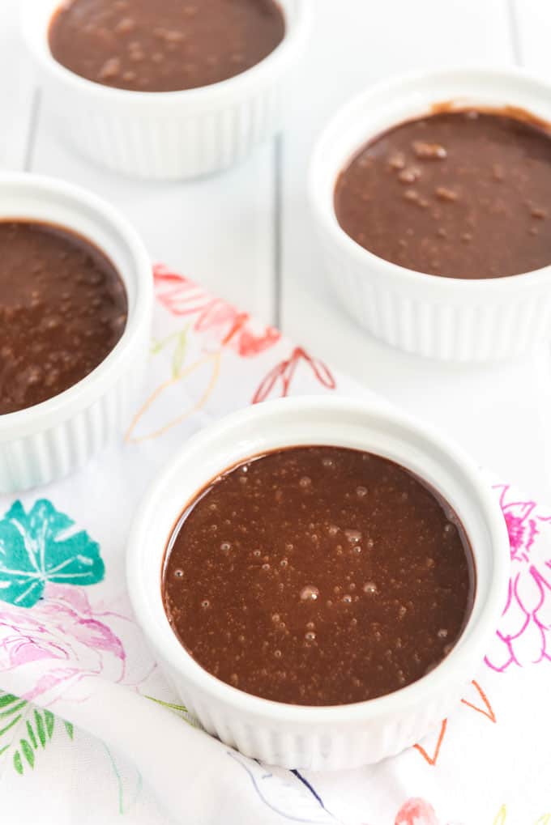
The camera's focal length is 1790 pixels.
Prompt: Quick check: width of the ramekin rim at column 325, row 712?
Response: 90 millimeters.

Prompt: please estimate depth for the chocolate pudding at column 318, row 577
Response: 445 millimeters.

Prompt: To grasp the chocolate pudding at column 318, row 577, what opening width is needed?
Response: 78 millimeters.

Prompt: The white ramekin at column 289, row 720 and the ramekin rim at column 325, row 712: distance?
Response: 8 millimeters.

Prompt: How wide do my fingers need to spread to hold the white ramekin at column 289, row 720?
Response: 92 millimeters.

